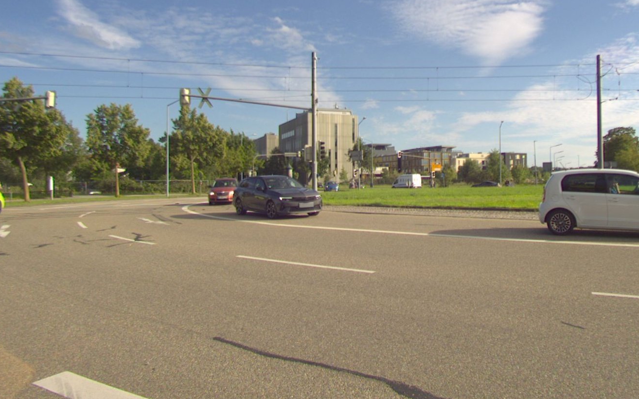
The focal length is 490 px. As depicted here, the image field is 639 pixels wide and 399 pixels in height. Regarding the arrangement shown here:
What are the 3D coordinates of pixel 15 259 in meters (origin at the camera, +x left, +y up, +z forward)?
(5.71, -1.09, 9.91)

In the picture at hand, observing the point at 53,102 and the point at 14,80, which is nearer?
the point at 53,102

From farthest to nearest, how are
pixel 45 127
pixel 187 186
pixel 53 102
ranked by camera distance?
pixel 187 186
pixel 45 127
pixel 53 102

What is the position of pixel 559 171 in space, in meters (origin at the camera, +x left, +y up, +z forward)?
(-5.40, 0.59, 10.41)

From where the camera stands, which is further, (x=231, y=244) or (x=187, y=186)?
(x=187, y=186)

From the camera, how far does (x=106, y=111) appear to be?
49.6 meters

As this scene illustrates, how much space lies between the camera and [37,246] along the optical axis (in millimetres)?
11951

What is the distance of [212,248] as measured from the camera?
34.2ft

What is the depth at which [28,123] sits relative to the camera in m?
37.7

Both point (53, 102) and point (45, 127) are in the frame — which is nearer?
point (53, 102)

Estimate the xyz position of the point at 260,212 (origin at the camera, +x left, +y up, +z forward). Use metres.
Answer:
(1.99, -0.43, 17.05)

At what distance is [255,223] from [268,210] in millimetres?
1006

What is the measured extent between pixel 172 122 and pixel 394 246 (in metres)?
52.8

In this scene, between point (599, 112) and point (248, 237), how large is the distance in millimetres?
26036

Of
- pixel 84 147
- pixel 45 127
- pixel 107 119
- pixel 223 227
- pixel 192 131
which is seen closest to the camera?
pixel 223 227

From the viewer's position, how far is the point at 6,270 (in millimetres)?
8676

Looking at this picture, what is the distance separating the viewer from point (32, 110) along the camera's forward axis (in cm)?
3831

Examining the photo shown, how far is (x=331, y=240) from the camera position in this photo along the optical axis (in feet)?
35.5

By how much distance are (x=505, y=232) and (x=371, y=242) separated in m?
3.46

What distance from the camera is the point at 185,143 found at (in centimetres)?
5585

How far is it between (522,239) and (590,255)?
2.29 meters

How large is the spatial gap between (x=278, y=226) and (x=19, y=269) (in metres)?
6.94

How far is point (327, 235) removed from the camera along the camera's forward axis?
11767 millimetres
